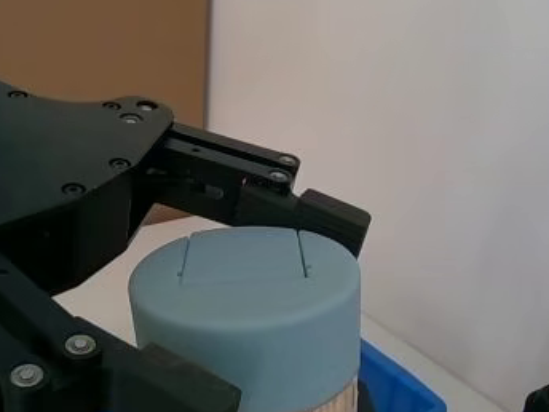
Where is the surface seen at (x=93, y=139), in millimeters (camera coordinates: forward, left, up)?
(152, 44, 16)

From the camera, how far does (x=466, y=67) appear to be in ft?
1.868

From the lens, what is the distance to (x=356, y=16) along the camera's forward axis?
0.659 m

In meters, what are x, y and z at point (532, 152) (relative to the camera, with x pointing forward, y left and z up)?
(0.535, -0.214, 0.044)

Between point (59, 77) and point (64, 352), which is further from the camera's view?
point (59, 77)

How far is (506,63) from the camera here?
0.538 m

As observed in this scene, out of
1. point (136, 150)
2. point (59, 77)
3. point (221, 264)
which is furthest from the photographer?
point (59, 77)

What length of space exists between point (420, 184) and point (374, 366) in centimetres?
19.5

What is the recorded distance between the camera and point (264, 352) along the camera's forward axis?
10.8 cm

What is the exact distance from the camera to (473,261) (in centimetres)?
60.3

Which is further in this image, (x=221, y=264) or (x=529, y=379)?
(x=529, y=379)

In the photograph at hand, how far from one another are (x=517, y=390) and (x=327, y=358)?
540 millimetres

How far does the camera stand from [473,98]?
570 millimetres

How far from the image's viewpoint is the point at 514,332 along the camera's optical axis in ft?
1.905

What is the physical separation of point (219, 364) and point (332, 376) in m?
0.022

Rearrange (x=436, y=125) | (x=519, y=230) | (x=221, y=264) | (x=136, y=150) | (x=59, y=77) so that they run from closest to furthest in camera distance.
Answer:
(x=221, y=264)
(x=136, y=150)
(x=519, y=230)
(x=436, y=125)
(x=59, y=77)

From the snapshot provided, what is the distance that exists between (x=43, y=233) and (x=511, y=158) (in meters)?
0.495

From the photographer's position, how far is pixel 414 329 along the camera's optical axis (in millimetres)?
681

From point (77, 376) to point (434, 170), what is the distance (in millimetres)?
558

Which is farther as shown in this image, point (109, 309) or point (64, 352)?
point (109, 309)

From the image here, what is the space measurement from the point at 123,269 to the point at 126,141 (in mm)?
647

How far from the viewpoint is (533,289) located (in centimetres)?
55.6

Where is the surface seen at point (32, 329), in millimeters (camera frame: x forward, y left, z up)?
(101, 40, -20)
